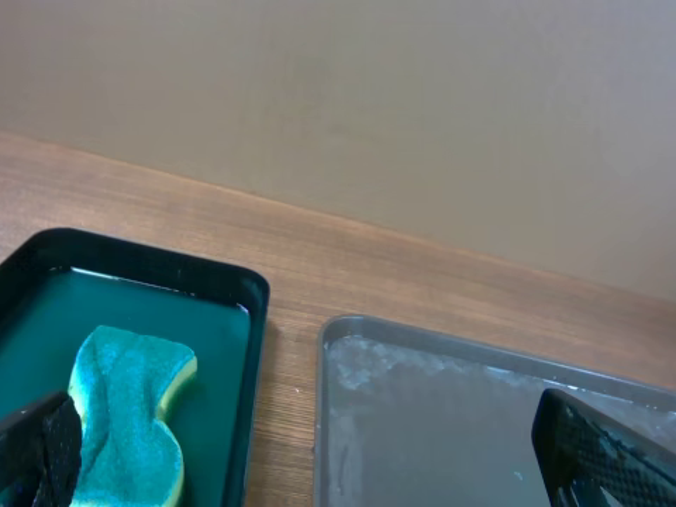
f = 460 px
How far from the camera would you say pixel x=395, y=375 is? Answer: Relative to the camera, pixel x=395, y=375 sits at a depth of 38.1cm.
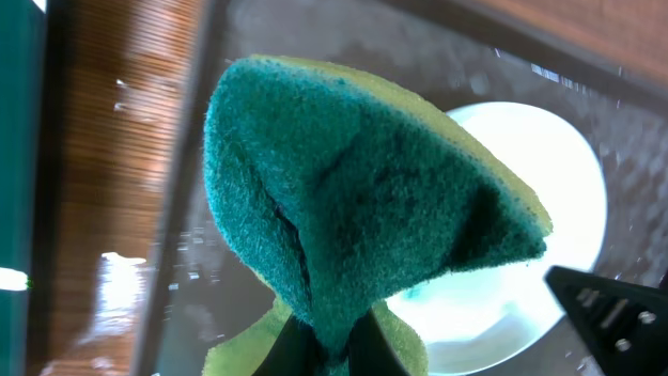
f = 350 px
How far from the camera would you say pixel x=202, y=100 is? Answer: Relative to the camera, pixel x=202, y=100 sits at a depth of 17.7cm.
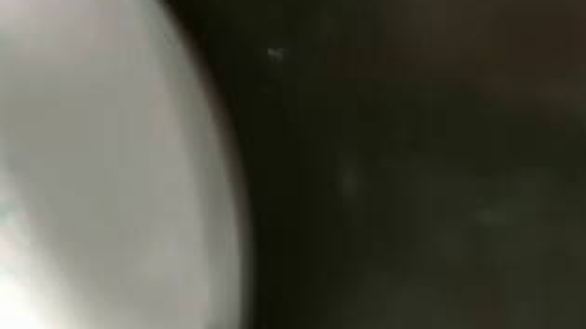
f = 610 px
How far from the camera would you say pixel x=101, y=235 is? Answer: Relative to the camera, pixel x=101, y=235 sits at a depth of 15.2cm.
